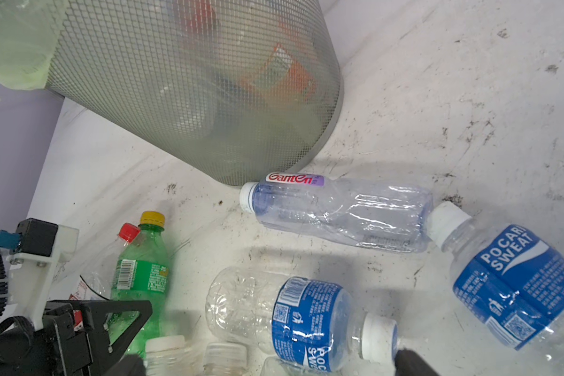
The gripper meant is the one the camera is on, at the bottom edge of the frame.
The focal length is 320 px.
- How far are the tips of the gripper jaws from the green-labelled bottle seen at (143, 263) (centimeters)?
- approximately 31.4 cm
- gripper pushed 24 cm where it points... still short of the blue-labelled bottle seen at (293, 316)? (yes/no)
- no
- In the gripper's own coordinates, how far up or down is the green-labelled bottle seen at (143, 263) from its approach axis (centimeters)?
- 15.5 cm down
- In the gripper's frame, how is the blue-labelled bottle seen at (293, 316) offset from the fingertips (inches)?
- 0.9 in right, then 4.2 in down, then 4.5 in forward
